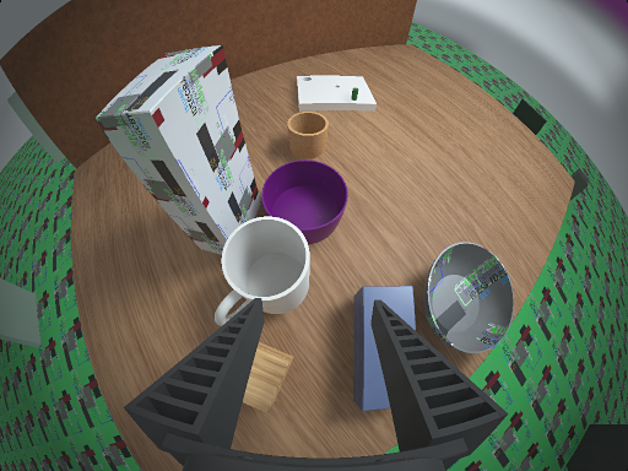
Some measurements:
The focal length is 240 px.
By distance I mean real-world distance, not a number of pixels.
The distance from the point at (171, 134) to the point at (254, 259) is 18.0cm.
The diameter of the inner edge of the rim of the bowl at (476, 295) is 12.4cm.
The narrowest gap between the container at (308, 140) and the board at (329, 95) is 7.1cm.
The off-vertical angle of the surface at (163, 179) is 0°.
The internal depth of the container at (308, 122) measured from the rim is 4.6cm.
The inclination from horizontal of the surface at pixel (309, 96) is 0°.
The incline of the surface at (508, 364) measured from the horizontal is 0°.
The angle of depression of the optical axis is 64°.
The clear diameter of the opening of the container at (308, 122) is 5.1cm.
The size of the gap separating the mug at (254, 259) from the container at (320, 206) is 1.1cm.
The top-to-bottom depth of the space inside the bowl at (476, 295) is 4.1cm.
